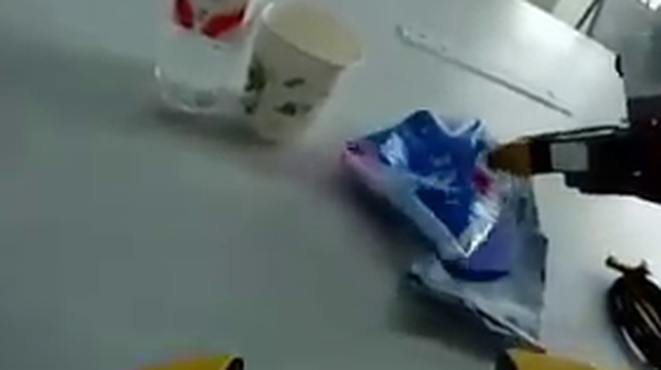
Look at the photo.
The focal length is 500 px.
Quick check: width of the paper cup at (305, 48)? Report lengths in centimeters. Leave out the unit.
5.8
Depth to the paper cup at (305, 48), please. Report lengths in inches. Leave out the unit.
12.6
